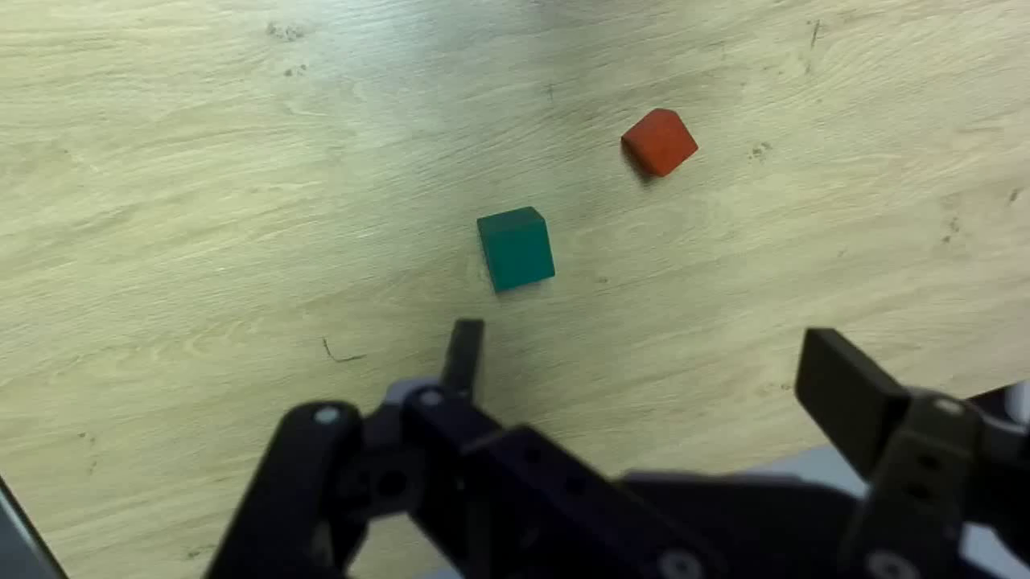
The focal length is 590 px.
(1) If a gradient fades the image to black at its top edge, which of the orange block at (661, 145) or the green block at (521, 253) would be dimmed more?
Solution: the orange block
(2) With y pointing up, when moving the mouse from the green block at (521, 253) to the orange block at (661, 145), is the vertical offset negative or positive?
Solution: positive
